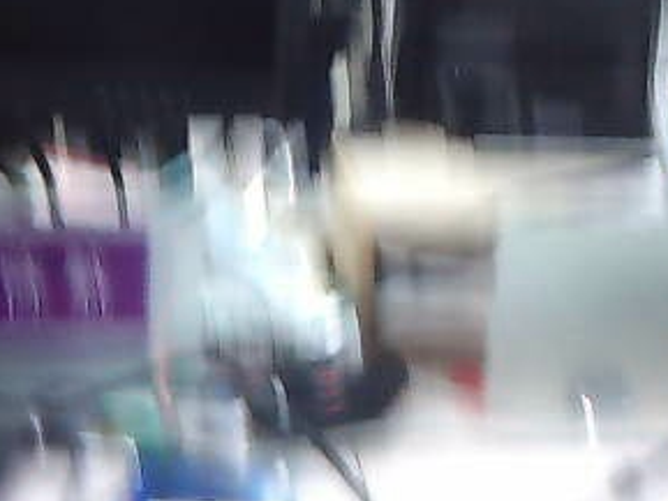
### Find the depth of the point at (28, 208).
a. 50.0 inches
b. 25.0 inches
b.

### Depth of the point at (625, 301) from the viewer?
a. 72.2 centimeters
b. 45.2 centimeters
a.

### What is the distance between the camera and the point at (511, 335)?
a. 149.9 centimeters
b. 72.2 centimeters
b.

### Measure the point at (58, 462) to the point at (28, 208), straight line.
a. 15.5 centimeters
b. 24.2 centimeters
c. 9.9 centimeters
a.

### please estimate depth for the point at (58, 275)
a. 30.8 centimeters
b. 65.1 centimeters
b.

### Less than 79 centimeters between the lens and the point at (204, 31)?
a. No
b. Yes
b.

